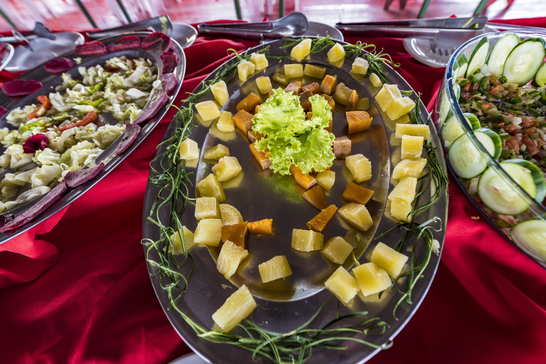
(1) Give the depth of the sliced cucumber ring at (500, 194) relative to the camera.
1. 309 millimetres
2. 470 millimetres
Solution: 1
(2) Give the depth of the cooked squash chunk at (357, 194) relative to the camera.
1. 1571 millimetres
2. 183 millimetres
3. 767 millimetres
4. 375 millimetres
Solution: 4
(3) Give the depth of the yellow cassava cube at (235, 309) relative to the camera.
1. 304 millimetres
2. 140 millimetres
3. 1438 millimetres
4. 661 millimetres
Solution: 1
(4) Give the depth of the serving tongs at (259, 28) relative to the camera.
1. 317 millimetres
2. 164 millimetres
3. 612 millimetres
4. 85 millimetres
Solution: 3
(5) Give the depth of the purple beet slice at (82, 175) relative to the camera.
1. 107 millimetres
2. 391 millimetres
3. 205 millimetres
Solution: 2
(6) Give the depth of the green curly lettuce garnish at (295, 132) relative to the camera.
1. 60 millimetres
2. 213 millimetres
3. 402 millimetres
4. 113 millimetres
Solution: 3
